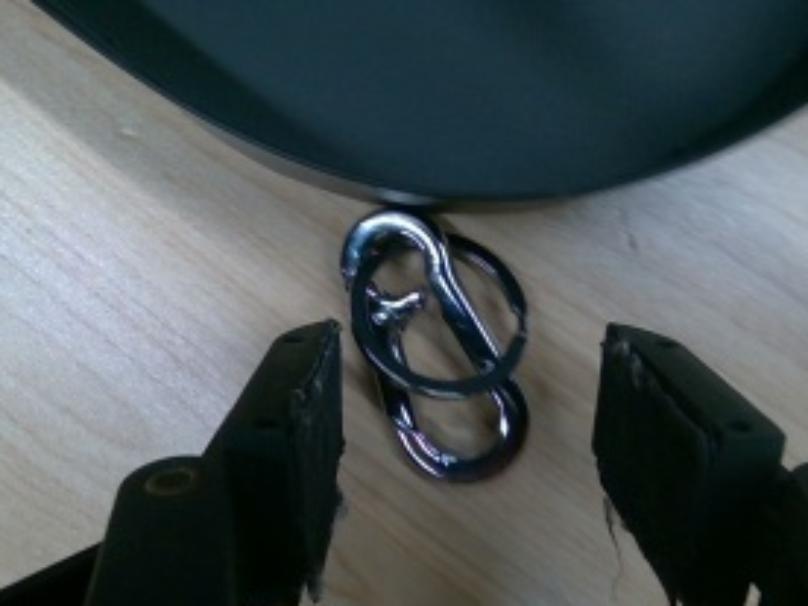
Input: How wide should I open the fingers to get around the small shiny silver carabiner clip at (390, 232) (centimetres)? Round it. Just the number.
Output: 3
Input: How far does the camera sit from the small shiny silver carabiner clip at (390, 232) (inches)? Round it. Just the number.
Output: 4
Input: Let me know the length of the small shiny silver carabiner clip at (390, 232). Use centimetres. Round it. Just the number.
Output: 5
